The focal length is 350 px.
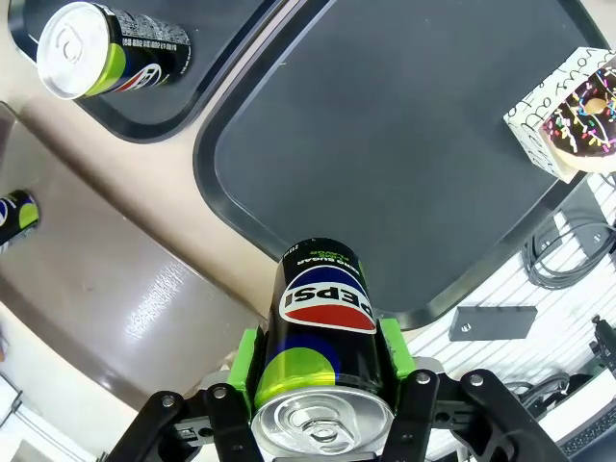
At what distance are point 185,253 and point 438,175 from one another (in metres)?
0.232

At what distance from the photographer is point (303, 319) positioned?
0.413 feet

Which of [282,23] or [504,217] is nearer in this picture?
[282,23]

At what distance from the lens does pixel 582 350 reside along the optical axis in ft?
1.733

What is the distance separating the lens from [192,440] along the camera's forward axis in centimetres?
9.5

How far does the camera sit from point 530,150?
0.231 meters

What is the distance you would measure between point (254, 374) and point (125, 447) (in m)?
0.053

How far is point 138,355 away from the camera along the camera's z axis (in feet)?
1.252

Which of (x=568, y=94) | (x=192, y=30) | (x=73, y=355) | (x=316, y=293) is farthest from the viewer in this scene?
(x=73, y=355)

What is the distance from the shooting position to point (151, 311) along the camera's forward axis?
34.5cm

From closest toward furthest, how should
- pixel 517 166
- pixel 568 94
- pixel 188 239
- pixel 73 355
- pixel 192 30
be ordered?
pixel 568 94
pixel 192 30
pixel 517 166
pixel 188 239
pixel 73 355

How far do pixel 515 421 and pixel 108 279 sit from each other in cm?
37.4

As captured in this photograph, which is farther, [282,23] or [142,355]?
[142,355]

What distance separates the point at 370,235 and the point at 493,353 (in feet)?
1.371

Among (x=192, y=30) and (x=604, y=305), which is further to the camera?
(x=604, y=305)

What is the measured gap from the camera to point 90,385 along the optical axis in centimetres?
43.5

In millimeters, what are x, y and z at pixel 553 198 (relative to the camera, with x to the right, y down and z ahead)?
(218, -33, 255)

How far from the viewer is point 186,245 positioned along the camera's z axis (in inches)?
12.11

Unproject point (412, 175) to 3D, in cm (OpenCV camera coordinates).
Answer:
(8.2, -4.7, 26.3)

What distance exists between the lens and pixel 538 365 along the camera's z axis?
545 millimetres

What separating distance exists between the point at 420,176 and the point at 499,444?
0.722 feet

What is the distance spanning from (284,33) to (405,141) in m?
0.121

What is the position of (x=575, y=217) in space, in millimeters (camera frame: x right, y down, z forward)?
(389, -27, 403)
